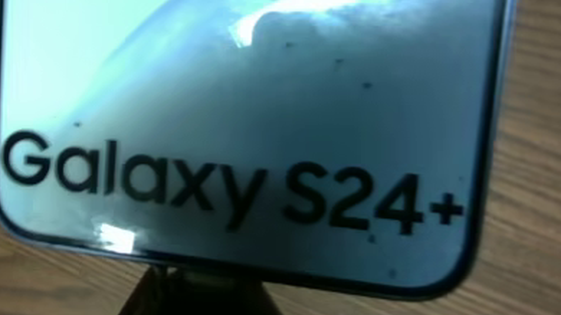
Query: Compute the depth of the phone near (246, 52) in camera coordinates.
Result: 6.2 centimeters.
Query: Distance from the phone near (246, 52) to point (69, 137)?
Result: 2.9 centimeters.
Query: So how far away from us is point (26, 189) in this picture?
Result: 6.6 centimeters.
Query: What's the depth to point (169, 68)?
Result: 6.3 centimeters.
